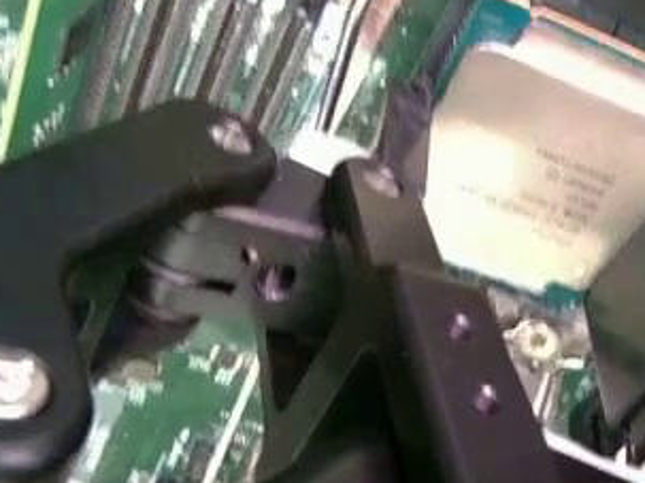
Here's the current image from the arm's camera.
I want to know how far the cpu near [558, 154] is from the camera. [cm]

13.9 cm

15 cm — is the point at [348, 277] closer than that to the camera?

yes

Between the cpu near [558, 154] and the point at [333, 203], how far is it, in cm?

4.8 cm

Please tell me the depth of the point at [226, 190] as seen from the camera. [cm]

10.3 cm

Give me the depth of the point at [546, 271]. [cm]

15.3 cm

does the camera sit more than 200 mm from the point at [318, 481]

no

